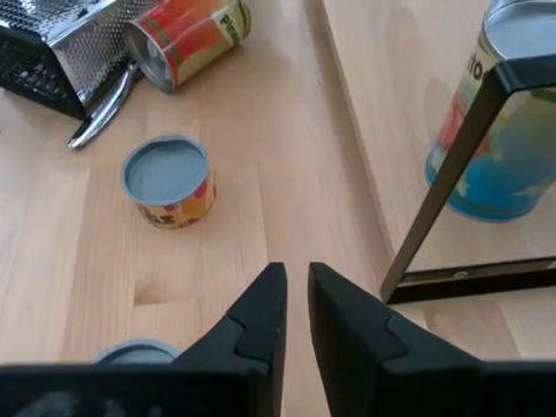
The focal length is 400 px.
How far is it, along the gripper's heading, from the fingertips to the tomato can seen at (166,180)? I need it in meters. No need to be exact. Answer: Around 0.18 meters.
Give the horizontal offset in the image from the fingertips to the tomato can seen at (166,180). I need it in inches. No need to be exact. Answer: Left by 3 inches.
